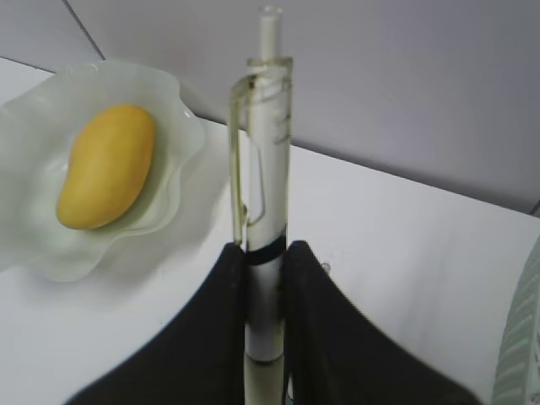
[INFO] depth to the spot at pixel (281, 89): 9.5 centimetres
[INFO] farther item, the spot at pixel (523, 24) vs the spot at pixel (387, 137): the spot at pixel (387, 137)
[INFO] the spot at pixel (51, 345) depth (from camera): 30.2 centimetres
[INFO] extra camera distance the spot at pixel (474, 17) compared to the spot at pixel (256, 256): 10.5 centimetres
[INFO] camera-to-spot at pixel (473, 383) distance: 24.8 centimetres
